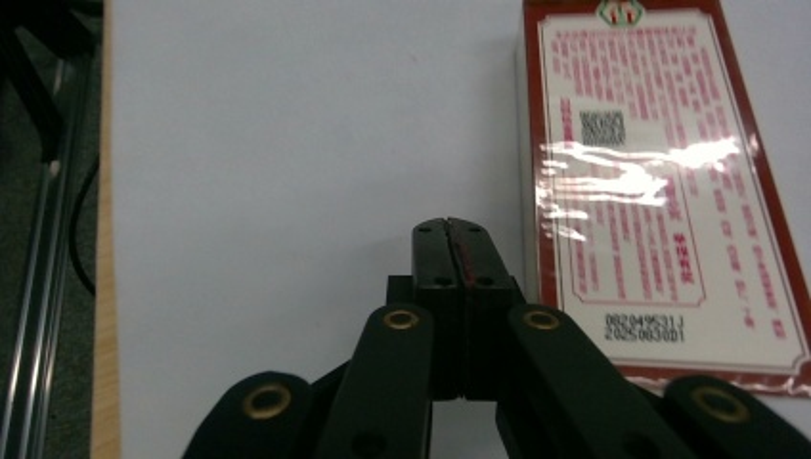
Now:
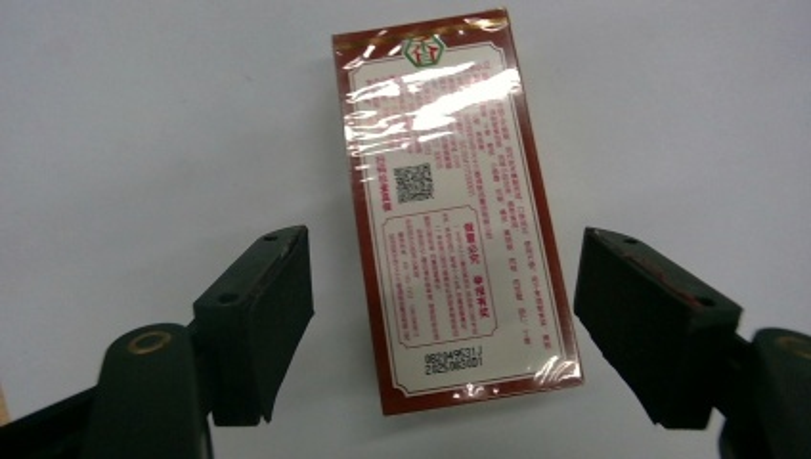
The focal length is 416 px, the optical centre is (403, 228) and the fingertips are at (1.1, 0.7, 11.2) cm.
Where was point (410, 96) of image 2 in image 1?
[603, 53]
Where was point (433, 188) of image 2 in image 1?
[625, 136]
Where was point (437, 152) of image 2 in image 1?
[631, 102]
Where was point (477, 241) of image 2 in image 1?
[678, 197]
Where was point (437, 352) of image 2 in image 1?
[621, 314]
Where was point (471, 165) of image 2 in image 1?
[672, 119]
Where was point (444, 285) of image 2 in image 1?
[635, 238]
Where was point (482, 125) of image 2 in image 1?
[687, 83]
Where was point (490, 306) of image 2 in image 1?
[696, 271]
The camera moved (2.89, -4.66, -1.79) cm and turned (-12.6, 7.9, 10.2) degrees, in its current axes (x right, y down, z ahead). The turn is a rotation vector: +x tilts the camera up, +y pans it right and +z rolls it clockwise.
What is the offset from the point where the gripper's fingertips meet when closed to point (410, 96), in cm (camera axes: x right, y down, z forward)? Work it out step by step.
Same point in image 1: (603, 53)
Lens distortion: small
Without the rotation = (603, 53) rotated by (12.6, -7.9, -10.2) degrees = (514, -86)
Shift in y = -86 - 96 = -182 px
Pixels from centre = -86 - 228 = -314 px
Depth = (focal length * move down - pixels from centre * move ahead) / shift = (416 * (-4.66) - (-314) * (-1.79)) / (-182) = (-1938.56 - 562.06) / (-182) = -2500.62 / (-182) = 13.7 cm
Right of the camera = (x - centre x) * depth / focal length = (410 - 403) * 13.7 / 416 = 0.2 cm
Down from the camera = (y - centre y) * depth / focal length = (96 - 228) * 13.7 / 416 = -4.3 cm
Offset = (right, down, depth) - fingertips = (0.2, -4.3, 13.7) - (1.1, 0.7, 11.2) = (-0.9, -5.0, 2.5) cm
Between the fingers? no
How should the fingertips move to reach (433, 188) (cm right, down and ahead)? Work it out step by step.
Same point in image 1: (625, 136)
Lens distortion: small
Without the rotation = (625, 136) rotated by (12.6, -7.9, -10.2) degrees = (543, 8)
Shift in y = 8 - 188 = -180 px
Pixels from centre = 8 - 228 = -220 px
Depth = (focal length * move down - pixels from centre * move ahead) / shift = (416 * (-4.66) - (-220) * (-1.79)) / (-180) = (-1938.56 - 393.8) / (-180) = -2332.36 / (-180) = 13.0 cm
Right of the camera = (x - centre x) * depth / focal length = (433 - 403) * 13.0 / 416 = 0.9 cm
Down from the camera = (y - centre y) * depth / focal length = (188 - 228) * 13.0 / 416 = -1.2 cm
Offset = (right, down, depth) - fingertips = (0.9, -1.2, 13.0) - (1.1, 0.7, 11.2) = (-0.2, -1.9, 1.8) cm
Between the fingers? no
